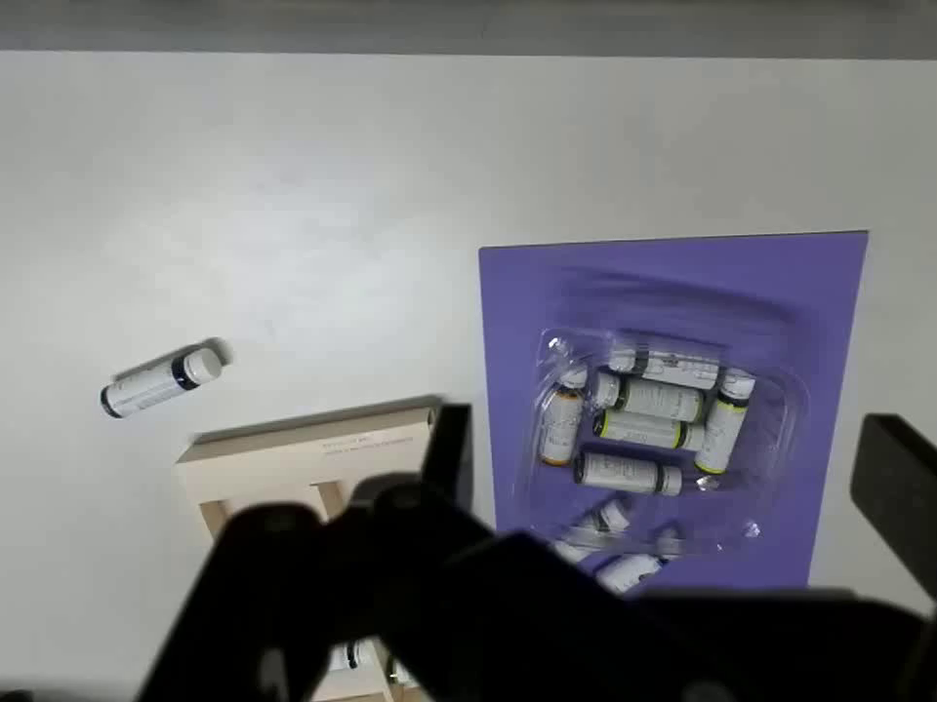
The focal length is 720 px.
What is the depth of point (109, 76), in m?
0.412
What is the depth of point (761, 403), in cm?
52.9
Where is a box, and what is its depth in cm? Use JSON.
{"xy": [296, 463], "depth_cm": 50.1}
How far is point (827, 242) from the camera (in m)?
0.480
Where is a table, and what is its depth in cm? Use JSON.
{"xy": [296, 194], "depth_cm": 44.6}
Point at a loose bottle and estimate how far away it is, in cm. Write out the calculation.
Location: (161, 381)
Edge pixels: (102, 406), (219, 358)
Size in pixels = √((219 − 102)² + (406 − 358)²) = 126 px
Actual size ≈ 8.5 cm
Distance = focal length × actual size ÷ size in pixels = 720 × 8.5 ÷ 126 = 48.6 cm
